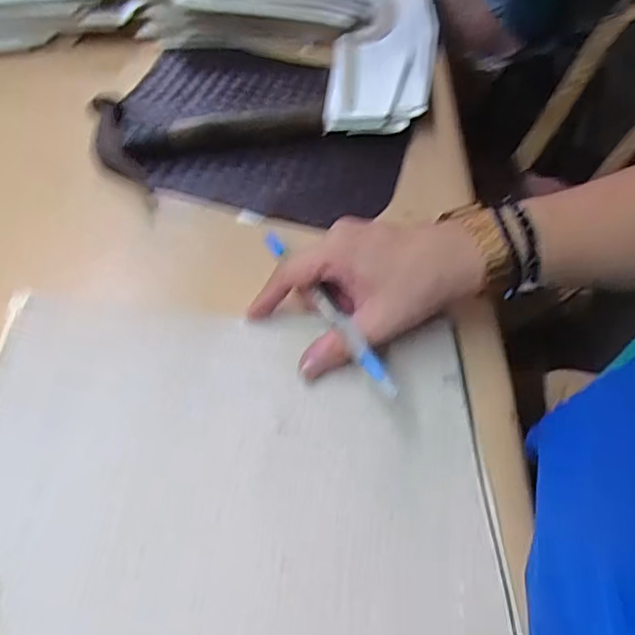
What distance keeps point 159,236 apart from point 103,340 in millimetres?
102

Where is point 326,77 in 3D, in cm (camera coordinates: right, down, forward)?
(0.9, -25.3, 58.8)

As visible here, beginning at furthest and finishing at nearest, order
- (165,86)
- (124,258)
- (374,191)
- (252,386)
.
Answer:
(165,86) → (374,191) → (124,258) → (252,386)

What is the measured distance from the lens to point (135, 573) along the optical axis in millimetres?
287

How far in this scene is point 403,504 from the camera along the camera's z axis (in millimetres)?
315

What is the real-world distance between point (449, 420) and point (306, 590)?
0.124 metres

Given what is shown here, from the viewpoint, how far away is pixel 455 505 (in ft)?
1.030

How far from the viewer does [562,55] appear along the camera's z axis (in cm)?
105.4

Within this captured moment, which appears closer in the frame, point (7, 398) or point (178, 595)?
point (178, 595)

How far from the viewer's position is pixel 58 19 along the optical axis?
20.94 inches

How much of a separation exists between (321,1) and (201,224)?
31.3 centimetres

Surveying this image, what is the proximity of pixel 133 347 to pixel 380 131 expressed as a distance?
0.963 ft

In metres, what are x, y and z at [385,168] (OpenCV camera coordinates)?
(0.058, -0.130, 0.489)

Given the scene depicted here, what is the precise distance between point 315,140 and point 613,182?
9.80 inches

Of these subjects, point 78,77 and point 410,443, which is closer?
point 410,443

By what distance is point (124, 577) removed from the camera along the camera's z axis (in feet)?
0.935

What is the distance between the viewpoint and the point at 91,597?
0.277 metres

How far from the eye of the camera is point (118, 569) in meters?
0.287

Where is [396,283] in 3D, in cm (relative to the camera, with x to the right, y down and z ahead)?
(4.7, -2.0, 34.0)

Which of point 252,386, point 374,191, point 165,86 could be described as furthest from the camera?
point 165,86

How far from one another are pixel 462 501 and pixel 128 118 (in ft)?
1.353

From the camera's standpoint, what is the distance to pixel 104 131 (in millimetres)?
476

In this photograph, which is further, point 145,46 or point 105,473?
point 145,46
